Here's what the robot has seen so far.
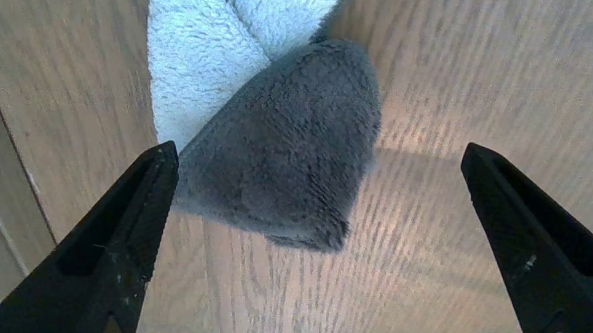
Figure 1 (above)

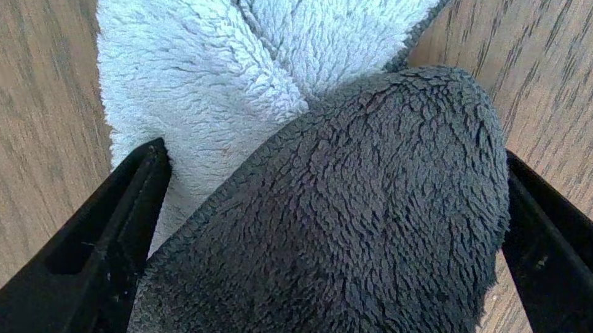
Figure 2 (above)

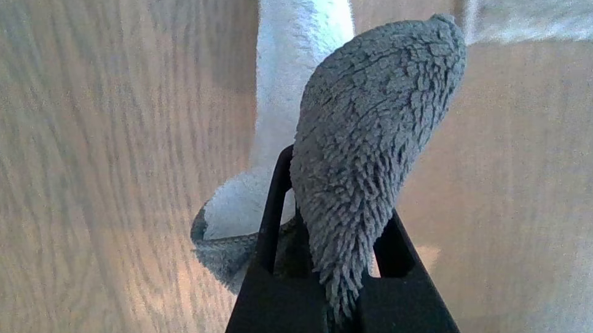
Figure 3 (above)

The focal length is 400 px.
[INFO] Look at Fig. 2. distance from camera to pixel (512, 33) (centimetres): 10
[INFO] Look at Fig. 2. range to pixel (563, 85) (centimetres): 11
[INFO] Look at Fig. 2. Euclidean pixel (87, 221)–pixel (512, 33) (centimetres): 11
